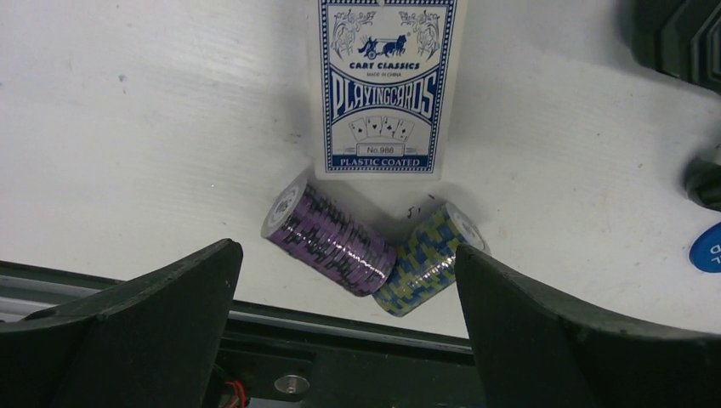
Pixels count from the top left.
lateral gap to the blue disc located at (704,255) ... Right: 23.8 centimetres
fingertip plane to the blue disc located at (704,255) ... 5.2 centimetres
